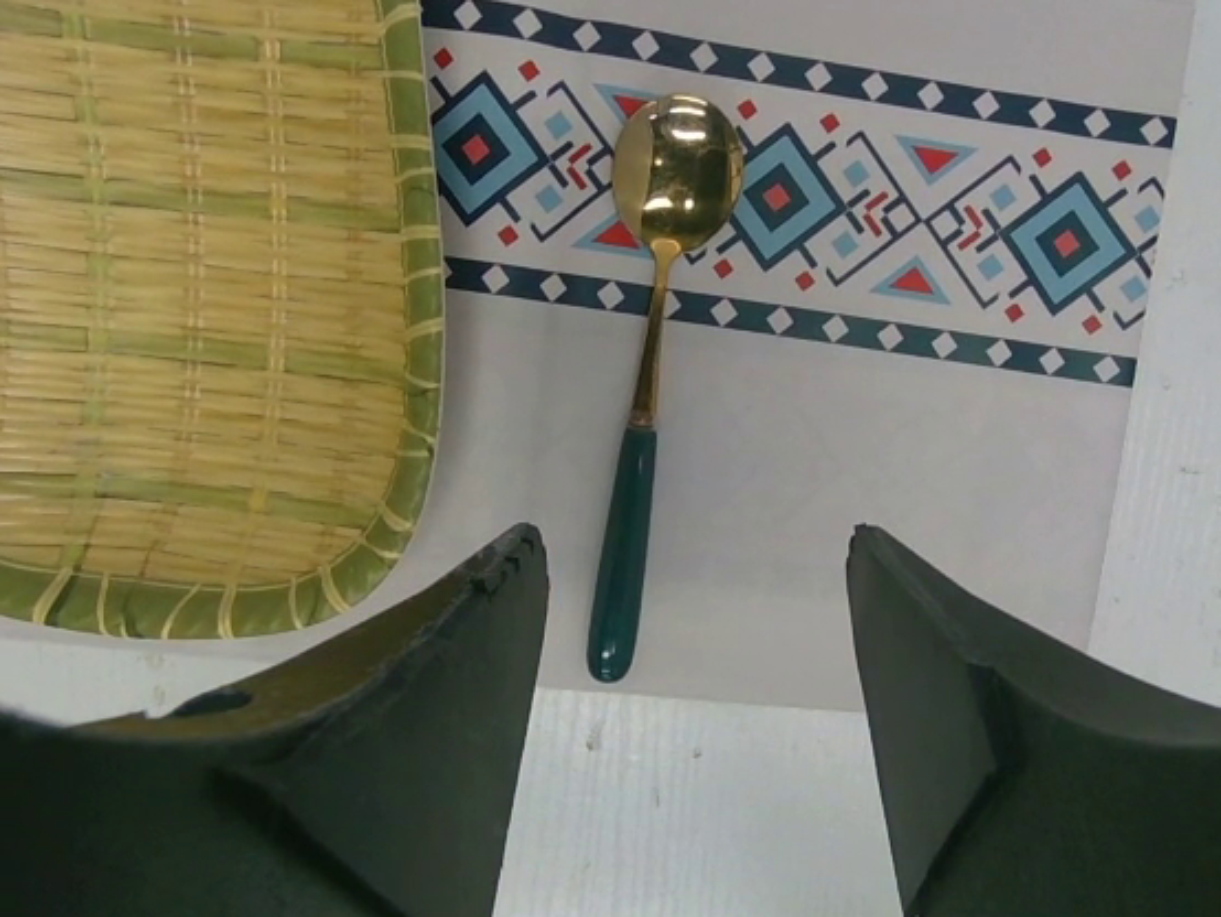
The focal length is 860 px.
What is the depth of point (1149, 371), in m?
0.290
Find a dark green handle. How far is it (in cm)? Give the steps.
Pixel: (627, 525)
Endpoints: (606, 682), (642, 429)
Span in the image = √((642 − 606)² + (682 − 429)²) = 256 px
Physical span ≈ 8.5 cm
Depth = focal length × physical span / span in the image = 860 × 8.5 / 256 = 28.6 cm
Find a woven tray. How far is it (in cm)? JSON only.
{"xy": [221, 265], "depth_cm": 26.0}
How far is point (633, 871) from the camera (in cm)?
30.0
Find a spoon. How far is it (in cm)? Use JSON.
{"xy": [675, 150], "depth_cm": 24.9}
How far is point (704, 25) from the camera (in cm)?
26.7
